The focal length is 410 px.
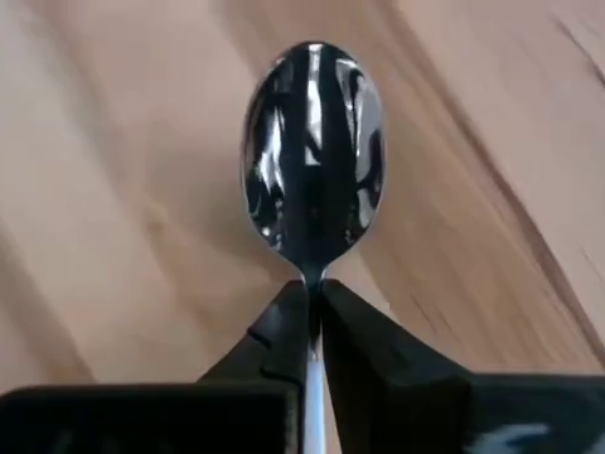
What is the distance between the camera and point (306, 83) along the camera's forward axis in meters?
0.089

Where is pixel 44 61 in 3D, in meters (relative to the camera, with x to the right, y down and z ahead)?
(-0.073, -0.047, 0.110)

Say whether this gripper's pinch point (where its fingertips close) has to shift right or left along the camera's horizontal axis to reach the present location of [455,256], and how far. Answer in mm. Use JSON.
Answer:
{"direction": "right", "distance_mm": 38}

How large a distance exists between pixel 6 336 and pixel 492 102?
0.510 feet

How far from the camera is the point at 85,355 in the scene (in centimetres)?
12.0

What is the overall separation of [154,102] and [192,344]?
0.230 ft

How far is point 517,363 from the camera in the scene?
0.115 meters

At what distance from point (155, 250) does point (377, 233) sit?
0.063m

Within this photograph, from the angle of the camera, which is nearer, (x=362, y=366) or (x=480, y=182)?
(x=362, y=366)

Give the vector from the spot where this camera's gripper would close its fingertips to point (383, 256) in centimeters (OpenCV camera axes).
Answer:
(1.9, -1.1, 0.4)

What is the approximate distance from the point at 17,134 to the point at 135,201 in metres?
0.040

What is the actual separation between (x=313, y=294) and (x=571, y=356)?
75 mm

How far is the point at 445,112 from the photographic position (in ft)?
0.356

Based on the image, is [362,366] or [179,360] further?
[179,360]

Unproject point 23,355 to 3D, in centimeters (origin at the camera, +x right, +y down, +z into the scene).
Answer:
(-8.7, 4.0, 12.1)

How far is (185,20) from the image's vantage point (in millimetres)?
108

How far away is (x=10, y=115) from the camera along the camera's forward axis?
0.112 metres

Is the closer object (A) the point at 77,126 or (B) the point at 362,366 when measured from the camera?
(B) the point at 362,366

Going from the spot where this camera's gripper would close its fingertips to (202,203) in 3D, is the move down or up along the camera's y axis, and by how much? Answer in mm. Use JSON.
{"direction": "up", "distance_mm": 25}

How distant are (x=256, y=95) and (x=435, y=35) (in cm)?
5.1

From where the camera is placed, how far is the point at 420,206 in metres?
0.111

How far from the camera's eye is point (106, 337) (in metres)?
0.119

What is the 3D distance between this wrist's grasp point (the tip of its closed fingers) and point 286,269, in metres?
0.012

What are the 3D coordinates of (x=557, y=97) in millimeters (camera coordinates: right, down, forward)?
(64, -33, 107)

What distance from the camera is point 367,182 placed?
0.313 ft
